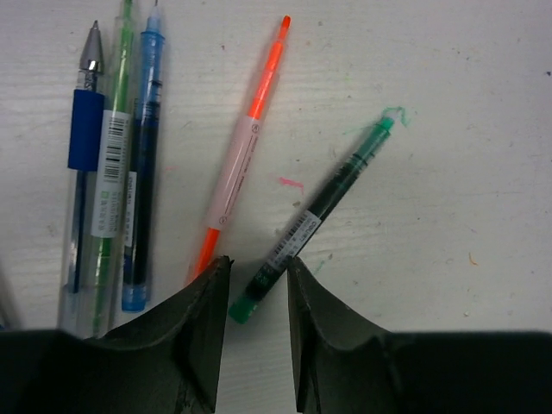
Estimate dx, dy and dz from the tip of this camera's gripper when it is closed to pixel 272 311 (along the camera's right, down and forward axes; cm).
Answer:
(0.4, 2.5, 1.3)

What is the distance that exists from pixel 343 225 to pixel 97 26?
131 mm

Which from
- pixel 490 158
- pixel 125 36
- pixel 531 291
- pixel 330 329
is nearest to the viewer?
pixel 330 329

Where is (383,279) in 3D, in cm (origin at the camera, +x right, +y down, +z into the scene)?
(5.3, 3.6, 17.4)

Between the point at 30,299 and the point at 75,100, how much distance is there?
81 millimetres

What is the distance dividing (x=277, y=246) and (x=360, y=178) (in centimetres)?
5.2

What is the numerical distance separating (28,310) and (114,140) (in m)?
0.08

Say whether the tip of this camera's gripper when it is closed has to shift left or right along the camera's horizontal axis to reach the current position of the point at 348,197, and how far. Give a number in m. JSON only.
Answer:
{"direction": "right", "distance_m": 0.040}

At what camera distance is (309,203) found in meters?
0.16

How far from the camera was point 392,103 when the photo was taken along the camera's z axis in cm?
16.2

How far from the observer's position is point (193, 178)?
143mm

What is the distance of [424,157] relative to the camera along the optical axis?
0.558 ft

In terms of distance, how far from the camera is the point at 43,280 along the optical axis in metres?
0.13

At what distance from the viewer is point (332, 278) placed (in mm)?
167

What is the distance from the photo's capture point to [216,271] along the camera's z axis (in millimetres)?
125

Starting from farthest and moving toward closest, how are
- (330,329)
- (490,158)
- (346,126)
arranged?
(490,158) > (346,126) > (330,329)

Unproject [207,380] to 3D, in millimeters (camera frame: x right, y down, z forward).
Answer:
(-21, 49, 96)

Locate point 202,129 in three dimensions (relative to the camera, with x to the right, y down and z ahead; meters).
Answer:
(-0.033, -0.034, 0.141)

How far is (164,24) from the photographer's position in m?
0.13

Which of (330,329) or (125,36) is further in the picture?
(125,36)

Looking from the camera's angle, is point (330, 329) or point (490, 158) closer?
point (330, 329)

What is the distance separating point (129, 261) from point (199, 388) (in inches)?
2.65

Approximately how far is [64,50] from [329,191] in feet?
0.39

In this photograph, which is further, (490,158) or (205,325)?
(490,158)

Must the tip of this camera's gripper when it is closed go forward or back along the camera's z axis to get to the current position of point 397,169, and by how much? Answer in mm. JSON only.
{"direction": "forward", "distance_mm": 19}

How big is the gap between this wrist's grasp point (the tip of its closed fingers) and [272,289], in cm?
1.8

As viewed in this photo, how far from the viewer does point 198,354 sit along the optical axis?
0.09 metres
